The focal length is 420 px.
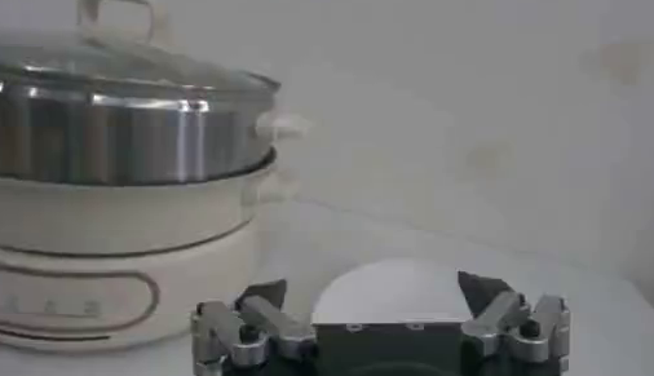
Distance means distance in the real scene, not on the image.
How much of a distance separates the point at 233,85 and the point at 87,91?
0.10 metres

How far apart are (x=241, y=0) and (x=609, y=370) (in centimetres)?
72.3

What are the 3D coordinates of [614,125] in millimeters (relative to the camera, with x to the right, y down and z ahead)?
(424, -91, 589)

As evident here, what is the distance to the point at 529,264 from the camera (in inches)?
24.88

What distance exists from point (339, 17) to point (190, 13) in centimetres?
26.7

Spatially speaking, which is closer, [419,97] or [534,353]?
[534,353]

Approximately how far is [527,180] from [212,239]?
1.633ft

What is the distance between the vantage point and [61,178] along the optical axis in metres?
0.29

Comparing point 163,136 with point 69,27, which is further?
point 69,27

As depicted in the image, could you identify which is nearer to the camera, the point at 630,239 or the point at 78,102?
the point at 78,102

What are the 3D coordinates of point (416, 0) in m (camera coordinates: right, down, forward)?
(0.136, -0.282, 0.622)

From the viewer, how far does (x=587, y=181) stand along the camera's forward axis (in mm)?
619

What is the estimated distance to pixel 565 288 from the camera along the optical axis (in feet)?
1.88

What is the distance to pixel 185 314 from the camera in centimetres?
36.9

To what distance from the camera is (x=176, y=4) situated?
742mm

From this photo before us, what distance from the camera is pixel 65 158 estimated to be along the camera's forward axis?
0.948ft

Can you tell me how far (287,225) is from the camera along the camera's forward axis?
65.2 cm
